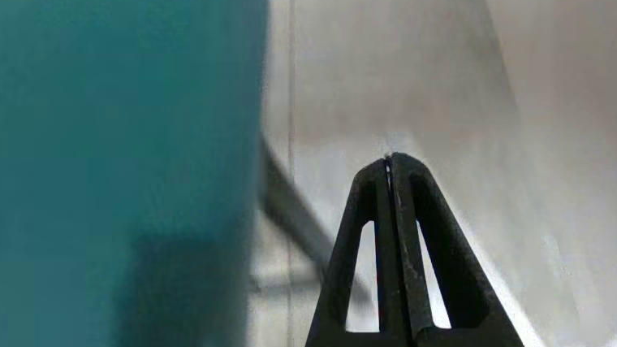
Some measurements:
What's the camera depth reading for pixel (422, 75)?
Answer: ~93.2 cm
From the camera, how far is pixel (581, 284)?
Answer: ~52.4 cm
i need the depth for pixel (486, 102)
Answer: ~87.0 cm
